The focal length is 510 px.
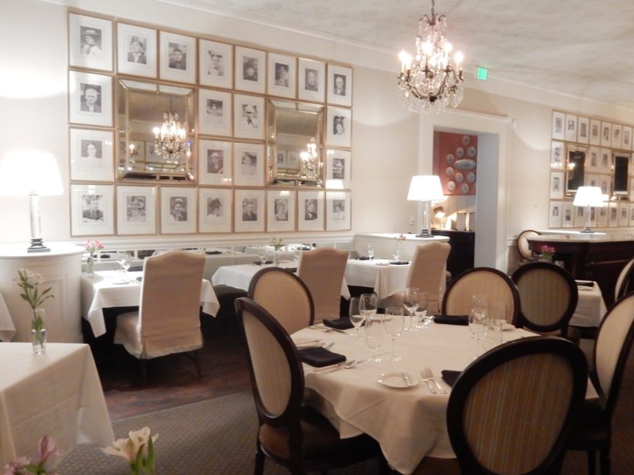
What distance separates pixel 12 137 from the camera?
4326 mm

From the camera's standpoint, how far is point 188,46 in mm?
5062

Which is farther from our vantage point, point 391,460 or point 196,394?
point 196,394

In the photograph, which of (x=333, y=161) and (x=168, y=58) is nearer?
(x=168, y=58)

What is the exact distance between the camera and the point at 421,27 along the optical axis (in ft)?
16.5

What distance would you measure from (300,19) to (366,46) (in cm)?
108

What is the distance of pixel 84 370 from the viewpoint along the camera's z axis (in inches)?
86.6

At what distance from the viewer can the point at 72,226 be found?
15.1ft

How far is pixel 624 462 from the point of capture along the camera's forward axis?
104 inches

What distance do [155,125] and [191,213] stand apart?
914 millimetres

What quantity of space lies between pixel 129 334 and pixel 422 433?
8.91 ft

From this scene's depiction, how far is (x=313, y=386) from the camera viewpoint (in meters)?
1.88

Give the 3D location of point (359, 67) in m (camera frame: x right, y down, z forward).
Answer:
(0.52, -2.08, 6.24)

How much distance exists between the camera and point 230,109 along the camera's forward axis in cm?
533

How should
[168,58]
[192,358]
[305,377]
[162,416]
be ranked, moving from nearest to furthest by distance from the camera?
[305,377]
[162,416]
[192,358]
[168,58]

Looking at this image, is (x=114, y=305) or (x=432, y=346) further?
(x=114, y=305)

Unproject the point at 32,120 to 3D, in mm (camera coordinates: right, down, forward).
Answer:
(-2417, -997, 4388)

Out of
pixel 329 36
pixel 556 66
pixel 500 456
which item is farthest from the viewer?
pixel 556 66

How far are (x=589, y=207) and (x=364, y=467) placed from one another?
7.90 m

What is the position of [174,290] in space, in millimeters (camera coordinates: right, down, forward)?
(-1020, 379, 3678)

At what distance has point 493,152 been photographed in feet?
25.4

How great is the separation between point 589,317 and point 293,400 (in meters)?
2.88

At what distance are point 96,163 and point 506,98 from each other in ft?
19.7
